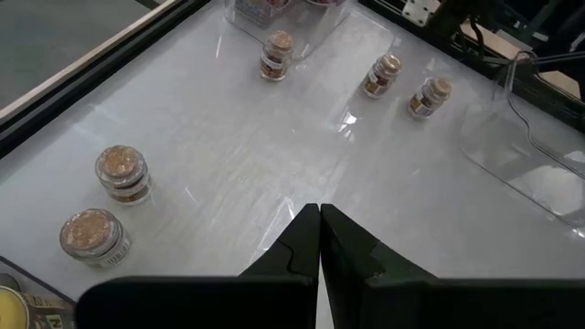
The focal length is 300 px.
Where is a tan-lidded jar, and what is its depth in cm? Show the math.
Pixel: (277, 50)
Opposite edges: (269, 80), (281, 31)
Size in the image = √((281 − 269)² + (80 − 31)²) = 50 px
Physical size ≈ 6.6 cm
Distance from the camera = focal length × physical size ÷ size in the image = 300 × 6.6 ÷ 50 = 39.6 cm
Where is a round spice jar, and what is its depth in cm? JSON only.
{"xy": [94, 238], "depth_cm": 22.2}
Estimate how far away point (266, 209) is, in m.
0.333
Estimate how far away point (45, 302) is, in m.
0.190
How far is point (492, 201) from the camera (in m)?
0.433
